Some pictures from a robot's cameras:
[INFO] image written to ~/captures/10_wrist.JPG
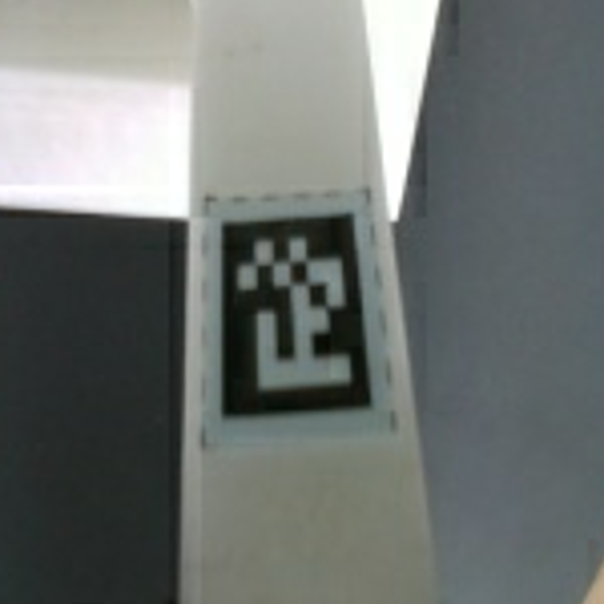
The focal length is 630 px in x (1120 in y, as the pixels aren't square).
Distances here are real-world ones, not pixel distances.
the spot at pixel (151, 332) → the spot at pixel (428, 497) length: 14 cm
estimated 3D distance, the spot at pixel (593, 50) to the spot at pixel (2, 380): 23 cm
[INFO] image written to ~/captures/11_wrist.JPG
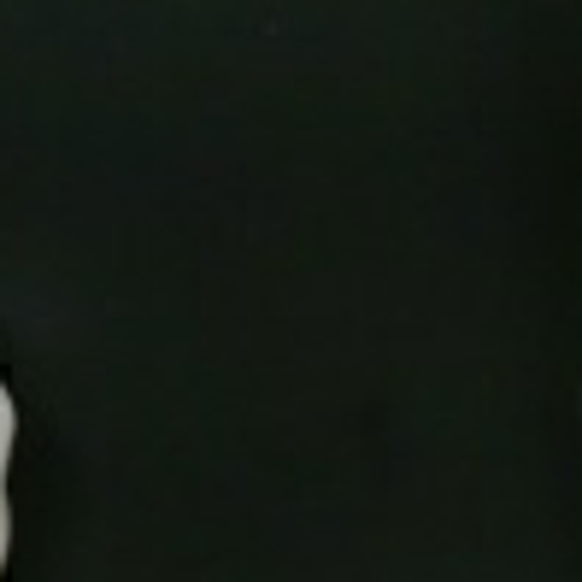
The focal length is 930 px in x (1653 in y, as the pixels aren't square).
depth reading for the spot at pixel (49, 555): 16 cm
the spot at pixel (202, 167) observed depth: 14 cm
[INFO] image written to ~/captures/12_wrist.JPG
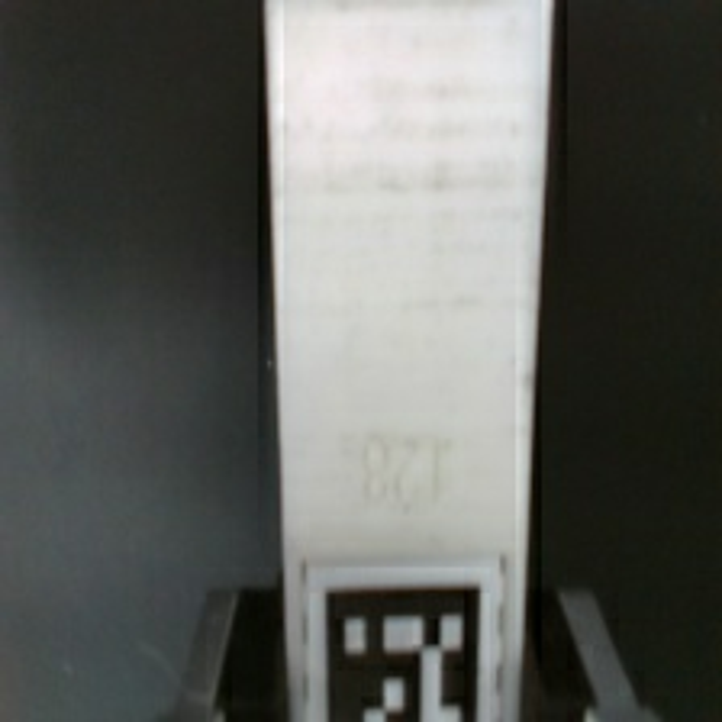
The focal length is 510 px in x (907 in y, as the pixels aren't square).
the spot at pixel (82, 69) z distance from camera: 9 cm
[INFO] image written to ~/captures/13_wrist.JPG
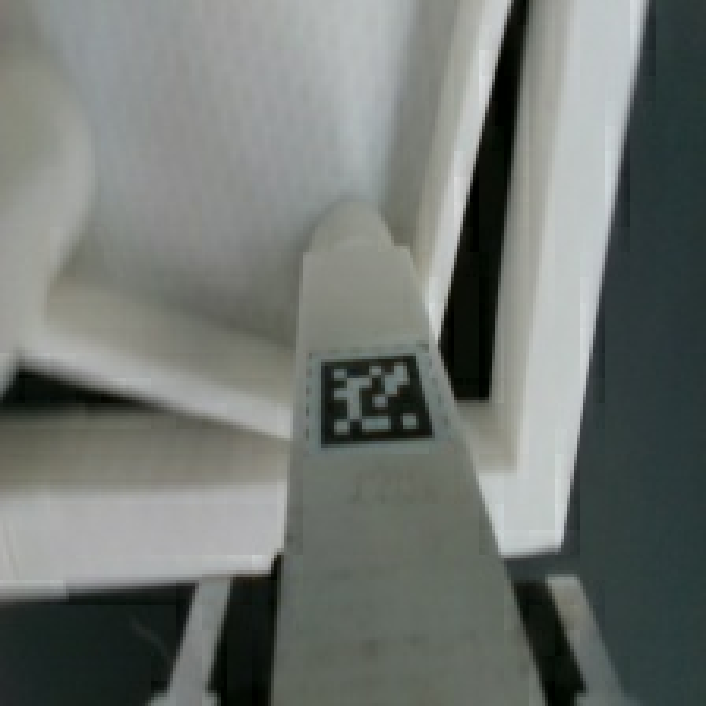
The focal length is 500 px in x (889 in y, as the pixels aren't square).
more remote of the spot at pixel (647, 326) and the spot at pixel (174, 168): the spot at pixel (647, 326)
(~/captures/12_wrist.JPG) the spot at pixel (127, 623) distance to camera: 11 cm
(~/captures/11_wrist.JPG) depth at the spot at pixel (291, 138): 14 cm
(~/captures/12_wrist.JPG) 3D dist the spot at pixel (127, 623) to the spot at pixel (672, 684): 15 cm
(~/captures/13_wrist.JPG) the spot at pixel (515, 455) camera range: 17 cm
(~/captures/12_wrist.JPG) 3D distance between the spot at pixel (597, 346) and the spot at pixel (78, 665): 12 cm
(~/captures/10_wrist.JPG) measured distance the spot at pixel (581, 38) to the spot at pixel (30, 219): 19 cm
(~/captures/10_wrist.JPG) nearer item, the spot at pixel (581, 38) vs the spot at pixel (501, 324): the spot at pixel (581, 38)
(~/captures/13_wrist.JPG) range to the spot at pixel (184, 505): 16 cm
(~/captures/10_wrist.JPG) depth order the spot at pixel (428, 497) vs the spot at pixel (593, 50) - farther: the spot at pixel (428, 497)
